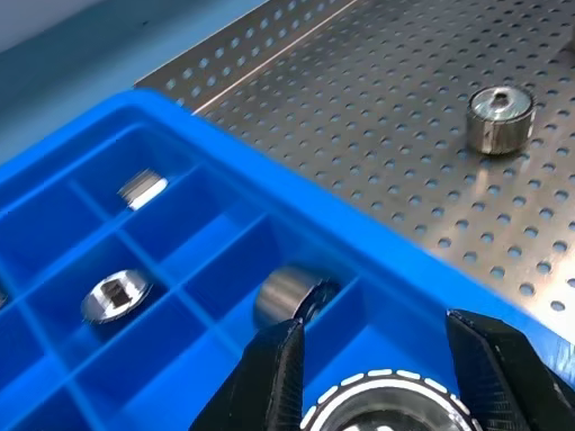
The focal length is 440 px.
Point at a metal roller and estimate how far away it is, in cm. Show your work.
Location: (501, 110)
Edges: (467, 120), (532, 120)
Size in pixels = 532 - 467 = 65 px
Actual size: about 3.8 cm
Distance = focal length * actual size / size in pixels = 440 * 3.8 / 65 = 25.7 cm
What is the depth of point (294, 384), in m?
0.091
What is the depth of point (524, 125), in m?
0.261
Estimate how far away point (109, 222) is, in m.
0.254
